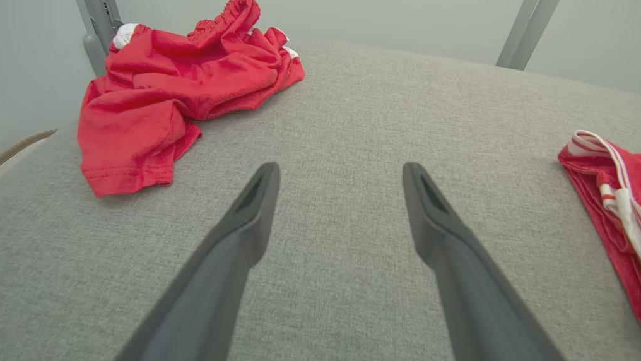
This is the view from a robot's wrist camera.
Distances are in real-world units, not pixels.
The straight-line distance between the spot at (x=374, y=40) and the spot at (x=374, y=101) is 49.3 cm.
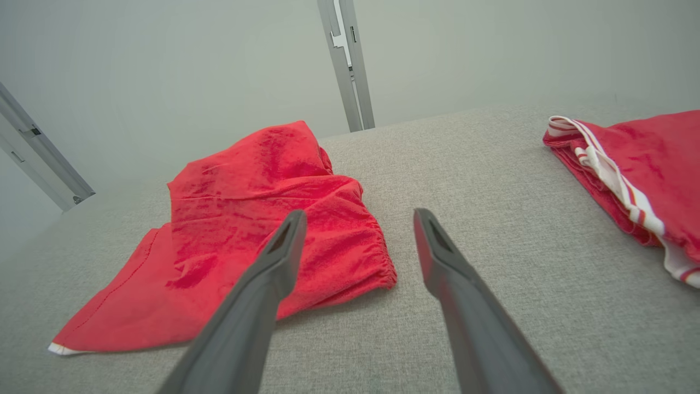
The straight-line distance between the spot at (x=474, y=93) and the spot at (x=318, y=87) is 41.7 cm.
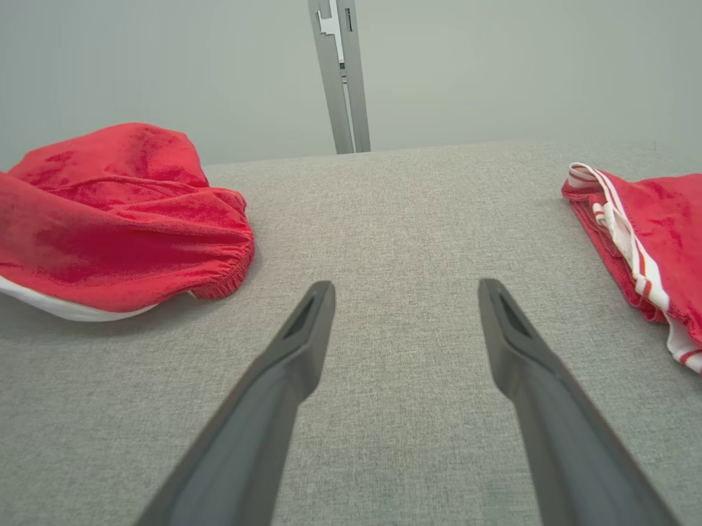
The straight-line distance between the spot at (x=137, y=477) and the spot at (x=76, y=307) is 11.5 cm.
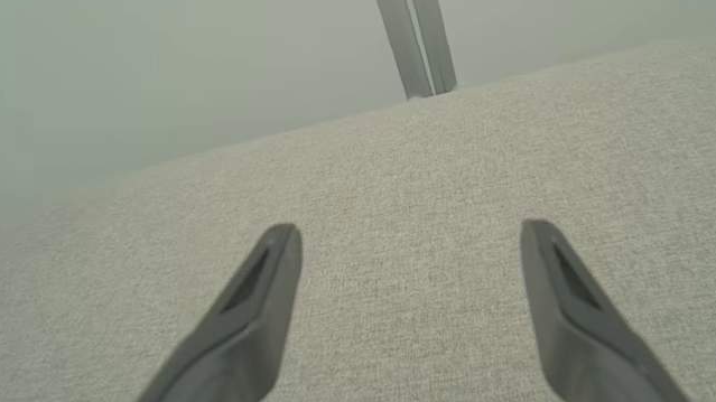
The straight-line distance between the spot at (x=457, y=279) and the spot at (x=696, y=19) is 62.9 cm.
